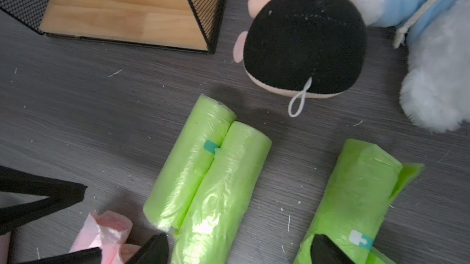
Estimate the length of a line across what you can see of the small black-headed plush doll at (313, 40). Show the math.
Real size ≈ 12.2 cm
Edges: (237, 40), (366, 40)
Size in the image = 366 - 237 = 129 px
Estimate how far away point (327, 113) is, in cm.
22.9
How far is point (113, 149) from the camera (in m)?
0.265
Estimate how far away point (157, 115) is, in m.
0.264
